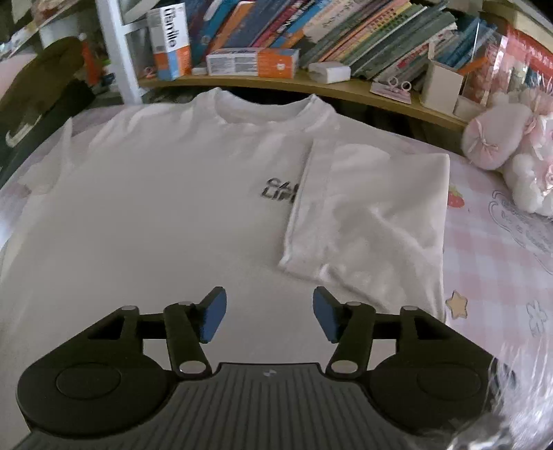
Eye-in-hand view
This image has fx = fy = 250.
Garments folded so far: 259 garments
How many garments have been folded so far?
259 garments

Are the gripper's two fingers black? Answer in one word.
Yes

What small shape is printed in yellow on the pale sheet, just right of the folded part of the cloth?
a star

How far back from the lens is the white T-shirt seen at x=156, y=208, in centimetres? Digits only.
23.9

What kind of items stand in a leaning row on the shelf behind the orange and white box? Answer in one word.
Books

